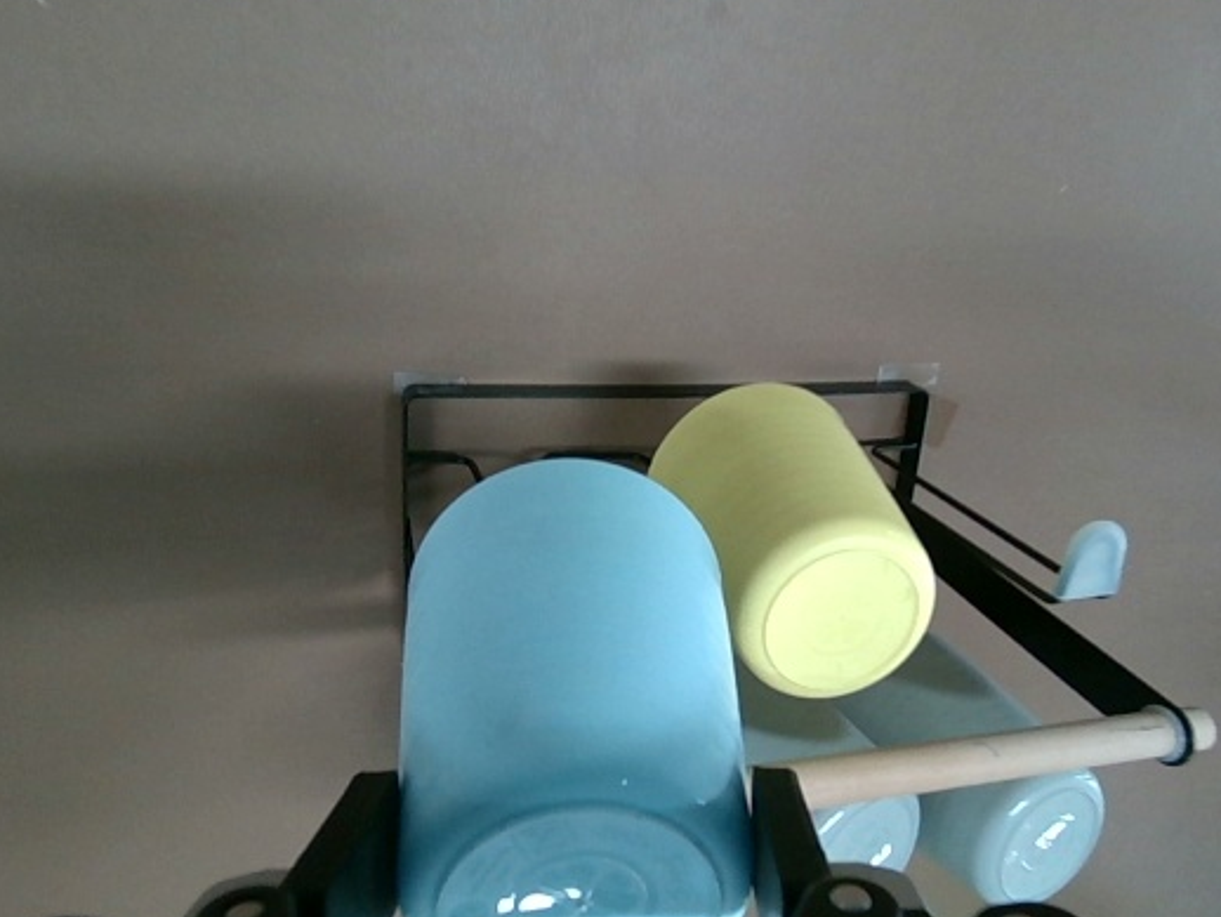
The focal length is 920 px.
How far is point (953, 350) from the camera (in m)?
0.422
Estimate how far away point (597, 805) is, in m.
0.128
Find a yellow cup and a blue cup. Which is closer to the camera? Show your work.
Yellow cup: at (802, 552), depth ~ 23.8 cm
Blue cup: at (571, 694), depth ~ 14.2 cm
Comparison: 14.2 < 23.8
Answer: blue cup
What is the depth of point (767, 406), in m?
0.288
